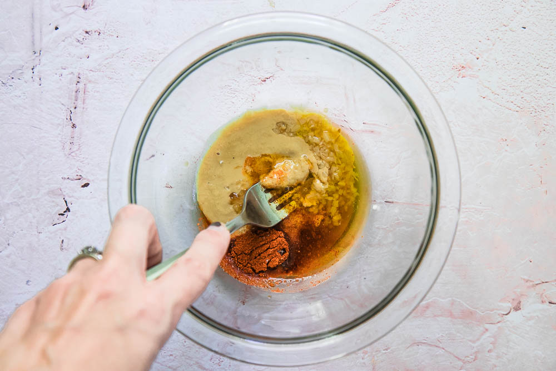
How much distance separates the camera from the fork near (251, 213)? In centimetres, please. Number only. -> 27.6
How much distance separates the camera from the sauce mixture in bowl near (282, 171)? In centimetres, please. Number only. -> 28.2
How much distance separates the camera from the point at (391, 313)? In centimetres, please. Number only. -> 26.4
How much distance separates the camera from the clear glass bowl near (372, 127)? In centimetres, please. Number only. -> 28.5
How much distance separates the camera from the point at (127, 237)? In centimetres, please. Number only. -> 20.2
